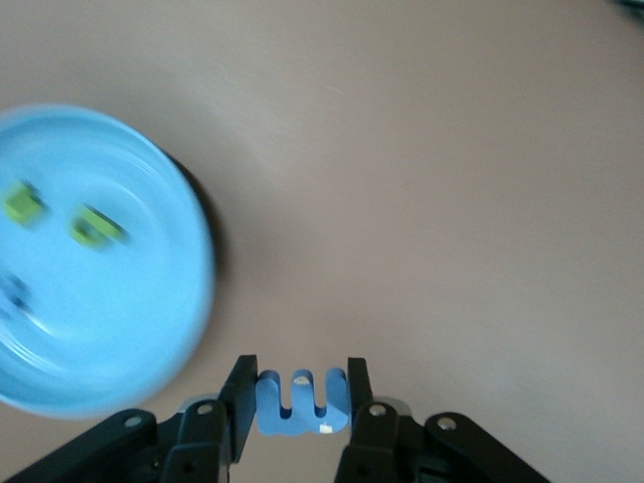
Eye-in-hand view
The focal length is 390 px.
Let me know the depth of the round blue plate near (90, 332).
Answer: 27.1cm
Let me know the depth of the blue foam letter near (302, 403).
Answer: 14.0cm
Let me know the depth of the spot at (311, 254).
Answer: 26.6cm
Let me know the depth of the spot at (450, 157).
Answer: 25.9cm
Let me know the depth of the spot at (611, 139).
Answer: 25.3cm
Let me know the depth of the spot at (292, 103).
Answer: 26.3cm
